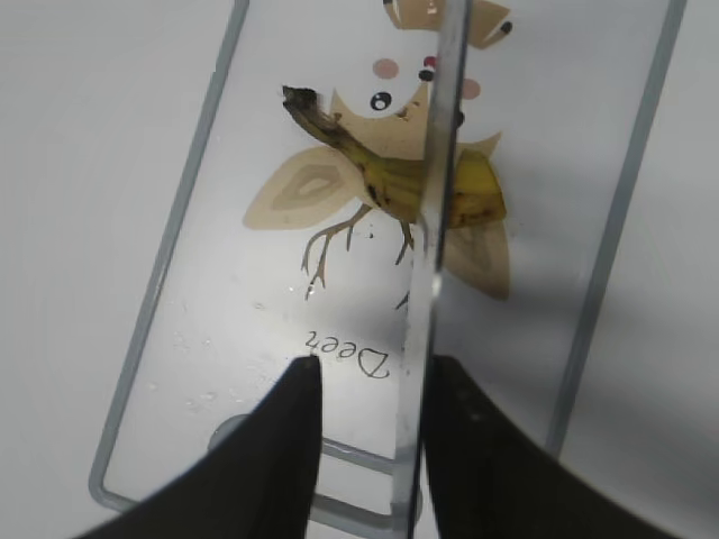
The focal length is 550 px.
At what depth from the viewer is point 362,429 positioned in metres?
0.279

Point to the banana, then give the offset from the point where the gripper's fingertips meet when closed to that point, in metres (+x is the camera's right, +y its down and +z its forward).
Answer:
(382, 173), offset (0.007, -0.069, 0.133)

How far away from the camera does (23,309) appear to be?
29.7 cm

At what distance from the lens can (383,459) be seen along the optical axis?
0.278 metres

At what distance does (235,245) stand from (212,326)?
4.3 centimetres

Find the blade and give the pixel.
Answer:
(433, 225)

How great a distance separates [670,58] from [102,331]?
31.9 cm

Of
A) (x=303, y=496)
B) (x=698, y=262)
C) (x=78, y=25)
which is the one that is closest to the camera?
(x=303, y=496)

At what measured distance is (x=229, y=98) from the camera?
0.939 ft

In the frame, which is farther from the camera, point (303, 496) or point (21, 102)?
point (21, 102)

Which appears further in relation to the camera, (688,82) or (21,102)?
(21,102)

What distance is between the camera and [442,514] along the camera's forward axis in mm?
102

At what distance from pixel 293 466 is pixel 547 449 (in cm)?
22.2

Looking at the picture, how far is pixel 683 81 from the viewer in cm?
27.3

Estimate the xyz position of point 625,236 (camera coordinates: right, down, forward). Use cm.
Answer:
(12.9, -0.8, 27.5)

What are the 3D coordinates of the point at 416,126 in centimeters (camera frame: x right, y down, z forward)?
(2.6, -6.3, 27.4)

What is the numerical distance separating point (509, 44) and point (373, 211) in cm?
10.7

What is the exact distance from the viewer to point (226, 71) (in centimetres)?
28.7

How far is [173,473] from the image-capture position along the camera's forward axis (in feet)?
0.936
